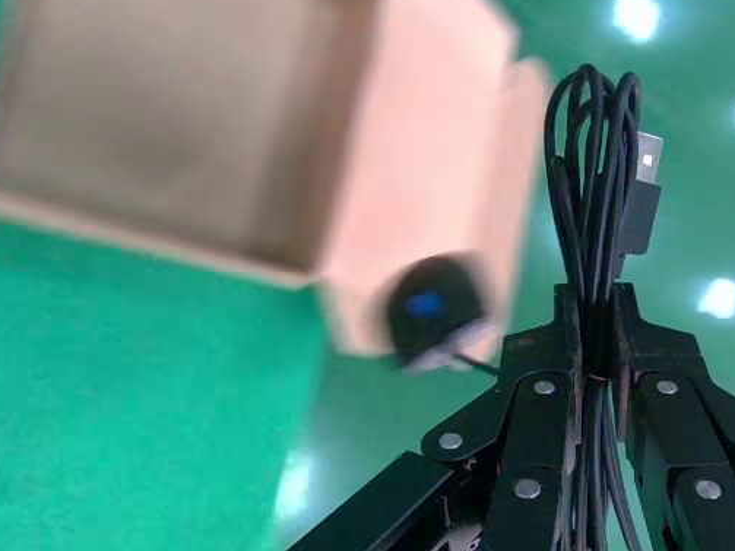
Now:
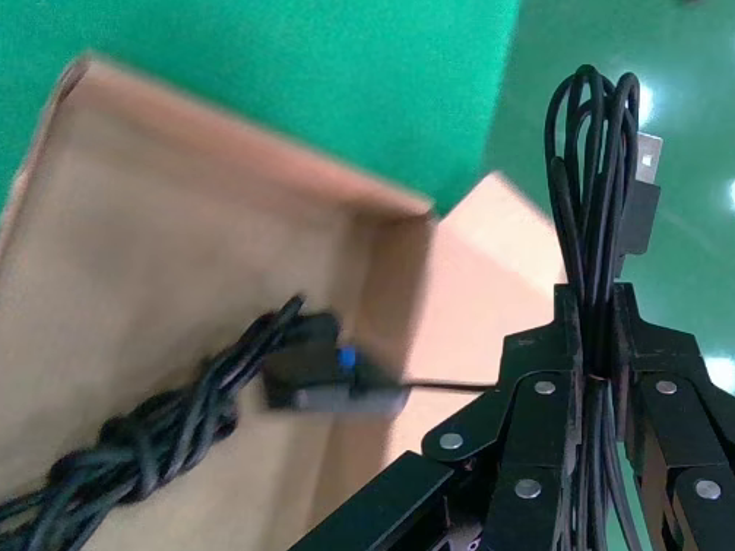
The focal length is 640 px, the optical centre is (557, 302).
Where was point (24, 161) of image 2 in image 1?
out of view
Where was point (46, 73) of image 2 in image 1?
out of view
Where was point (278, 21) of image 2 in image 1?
out of view
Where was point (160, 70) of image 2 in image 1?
out of view
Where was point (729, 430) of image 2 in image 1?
on the gripper
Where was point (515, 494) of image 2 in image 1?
on the gripper
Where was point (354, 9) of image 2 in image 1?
out of view
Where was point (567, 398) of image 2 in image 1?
on the gripper
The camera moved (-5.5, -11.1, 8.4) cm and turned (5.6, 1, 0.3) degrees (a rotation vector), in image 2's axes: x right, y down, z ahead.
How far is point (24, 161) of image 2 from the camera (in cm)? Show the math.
Same point in image 1: out of view, so can't triangulate
Depth ≈ 26.4 cm
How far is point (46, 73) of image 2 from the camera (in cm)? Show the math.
Same point in image 1: out of view, so can't triangulate
Depth ≈ 27.0 cm
